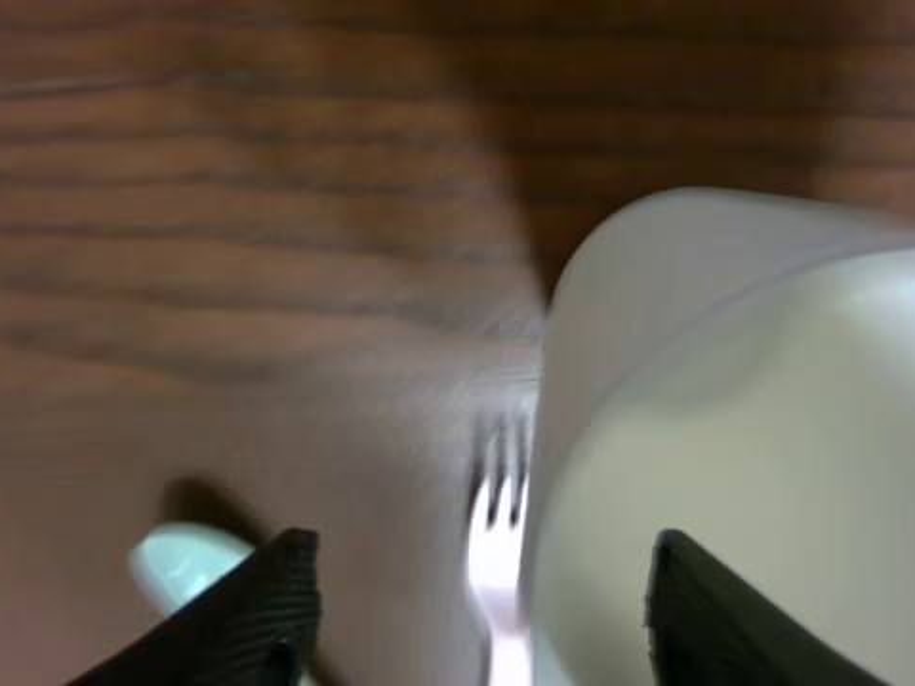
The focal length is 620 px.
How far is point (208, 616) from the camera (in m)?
0.070
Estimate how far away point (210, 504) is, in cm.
17.0
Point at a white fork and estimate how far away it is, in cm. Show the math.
Position in the image: (500, 504)
Edges: (467, 554), (519, 553)
Span in pixels = sqrt((519 - 467)**2 + (554 - 553)**2) = 52 px
Physical span ~ 1.4 cm
Depth = focal length * physical span / span in pixels = 620 * 1.4 / 52 = 16.7 cm
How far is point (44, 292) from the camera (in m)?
0.146
